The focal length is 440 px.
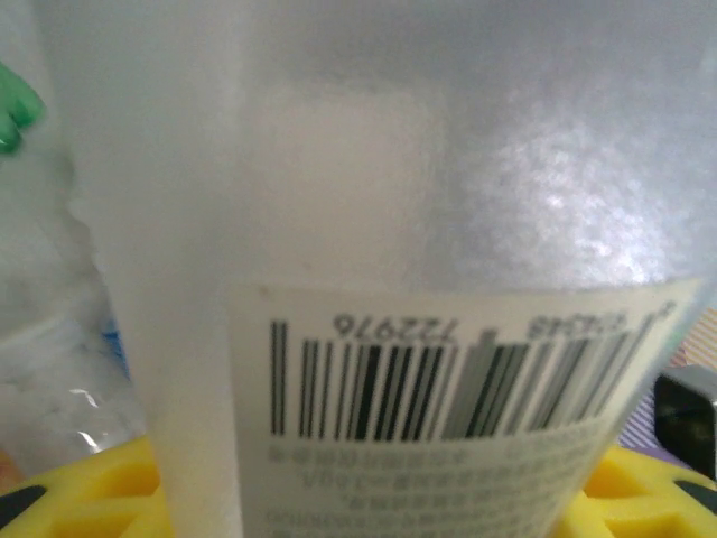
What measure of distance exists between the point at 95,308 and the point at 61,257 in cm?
3.8

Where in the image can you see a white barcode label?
(387, 392)

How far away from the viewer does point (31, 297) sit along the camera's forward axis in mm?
250

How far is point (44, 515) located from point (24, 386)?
23.5cm

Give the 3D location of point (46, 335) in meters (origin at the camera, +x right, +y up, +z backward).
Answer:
(-0.178, -0.038, -0.253)

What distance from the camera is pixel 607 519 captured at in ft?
0.184

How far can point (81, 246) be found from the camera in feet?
0.907

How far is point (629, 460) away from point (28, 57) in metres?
0.350

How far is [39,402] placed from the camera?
0.807 ft

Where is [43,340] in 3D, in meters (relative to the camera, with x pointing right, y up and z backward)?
(-0.178, -0.040, -0.251)

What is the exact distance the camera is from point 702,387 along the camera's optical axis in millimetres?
199

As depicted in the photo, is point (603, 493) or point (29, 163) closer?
point (603, 493)

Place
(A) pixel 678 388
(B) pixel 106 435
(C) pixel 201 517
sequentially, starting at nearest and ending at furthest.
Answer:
(C) pixel 201 517
(A) pixel 678 388
(B) pixel 106 435

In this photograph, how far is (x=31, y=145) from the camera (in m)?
0.260

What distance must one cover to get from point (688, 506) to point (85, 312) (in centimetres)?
30.2

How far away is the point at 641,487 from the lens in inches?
2.40

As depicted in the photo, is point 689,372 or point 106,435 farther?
point 106,435

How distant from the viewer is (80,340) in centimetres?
26.8
